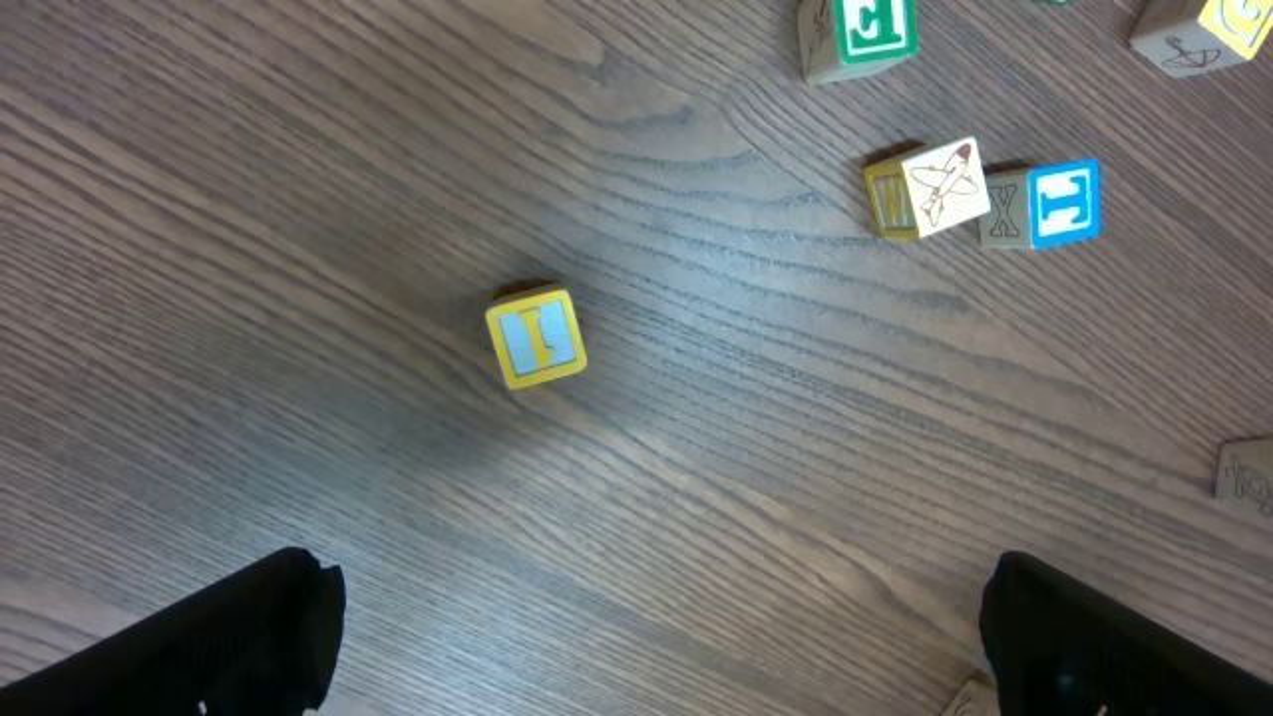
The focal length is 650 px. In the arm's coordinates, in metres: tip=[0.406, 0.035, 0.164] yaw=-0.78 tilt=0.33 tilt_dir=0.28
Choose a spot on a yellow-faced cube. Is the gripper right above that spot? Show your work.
Yellow-faced cube: pixel (532, 325)
Spot straight below the gripper: (569, 374)
Offset right in the image: about -0.013 m
Offset up in the image: about 0.023 m
Image right, in the arm's axes = (cos(yaw), sin(yaw)) = (cos(-0.78), sin(-0.78)) = (0.711, -0.703)
Image up, in the arm's axes = (-sin(yaw), cos(yaw)) = (0.703, 0.711)
Move = offset right * image right + offset up * image up = -0.013 * (0.711, -0.703) + 0.023 * (0.703, 0.711) = (0.007, 0.025) m
Goal = tip + move = (0.406, 0.035) + (0.007, 0.025) = (0.413, 0.060) m
Distance to move = sqrt(0.007^2 + 0.025^2) = 0.026 m
Lined up (within 0.02 m)? 0.026 >= 0.02, so no
